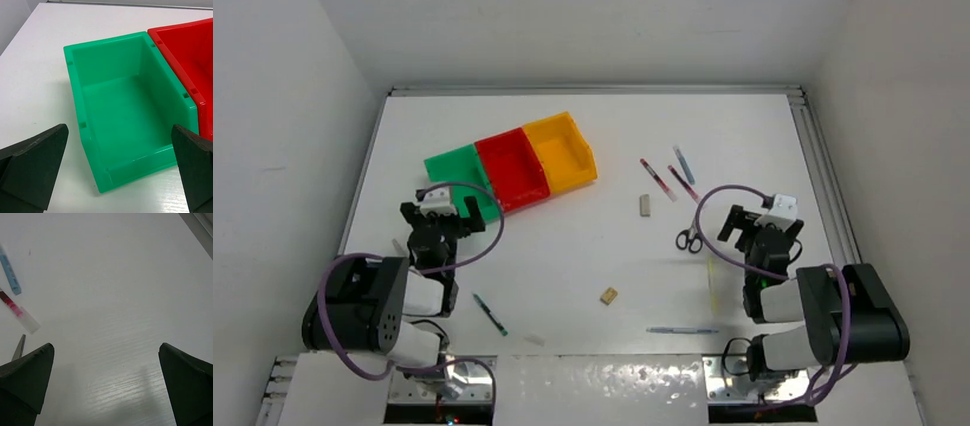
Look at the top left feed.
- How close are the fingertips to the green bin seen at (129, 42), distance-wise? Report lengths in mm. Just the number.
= 142
